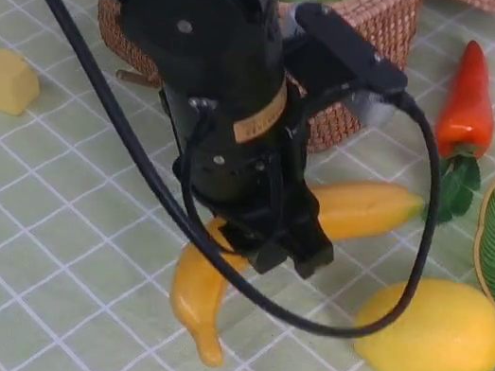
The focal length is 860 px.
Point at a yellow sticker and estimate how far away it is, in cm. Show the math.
Location: (257, 124)
Opposite edges: (235, 141), (286, 96)
Span in the image = √((286 − 235)² + (141 − 96)²) = 68 px
Physical span ≈ 3.1 cm
Depth = focal length × physical span ÷ span in the image = 860 × 3.1 ÷ 68 = 39.2 cm
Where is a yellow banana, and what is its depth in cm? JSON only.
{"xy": [366, 209], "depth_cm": 52.7}
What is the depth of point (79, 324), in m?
0.58
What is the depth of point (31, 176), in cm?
67.0
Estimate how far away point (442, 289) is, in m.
0.52
